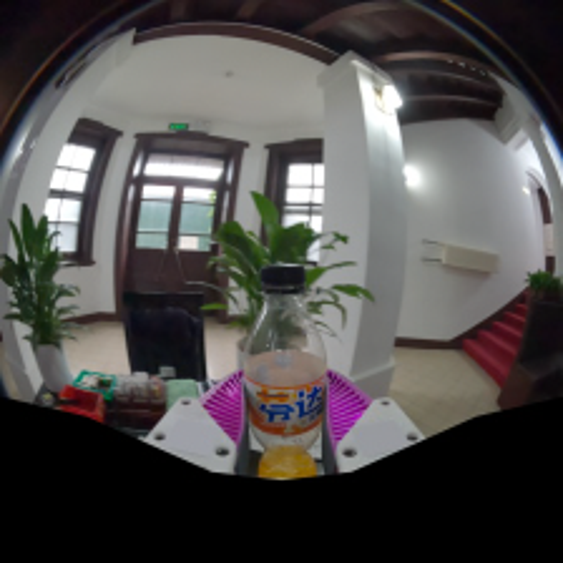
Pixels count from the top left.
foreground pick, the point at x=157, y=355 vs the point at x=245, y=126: the point at x=157, y=355
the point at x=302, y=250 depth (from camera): 0.6 m
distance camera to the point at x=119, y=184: 2.5 m
